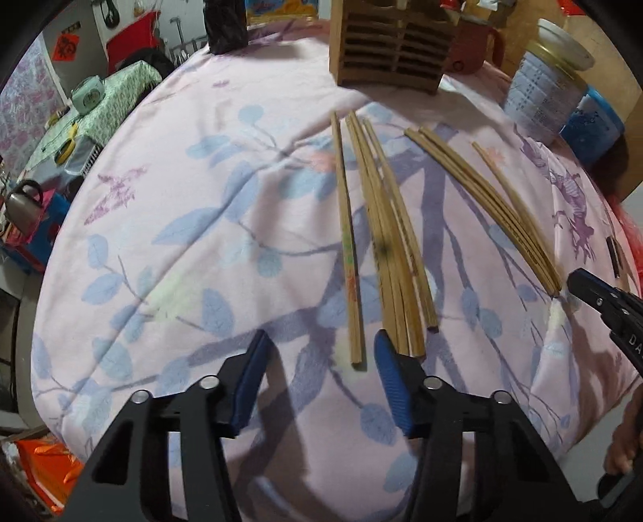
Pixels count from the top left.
the point at column 246, row 153 depth value ... 18.0 centimeters
the point at column 375, row 253 depth value ... 15.0 centimeters
the point at column 365, row 249 depth value ... 15.2 centimeters
the point at column 369, row 319 depth value ... 13.5 centimeters
